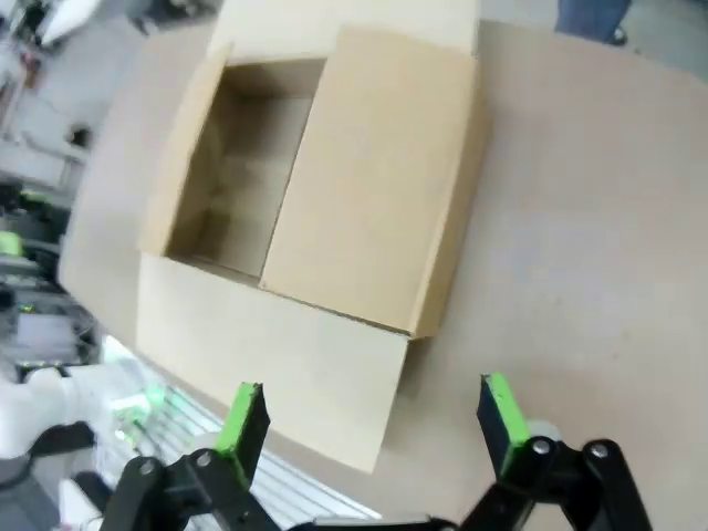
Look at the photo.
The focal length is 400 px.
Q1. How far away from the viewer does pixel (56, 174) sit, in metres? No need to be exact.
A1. Around 2.31 metres

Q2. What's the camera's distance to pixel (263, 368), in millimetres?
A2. Around 364 millimetres

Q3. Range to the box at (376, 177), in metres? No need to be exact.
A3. Around 0.30 metres

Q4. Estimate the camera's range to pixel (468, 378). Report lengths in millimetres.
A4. Around 378 millimetres

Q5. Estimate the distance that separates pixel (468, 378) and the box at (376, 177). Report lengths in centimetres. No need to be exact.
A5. Around 22 centimetres

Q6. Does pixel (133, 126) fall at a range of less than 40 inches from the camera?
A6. Yep

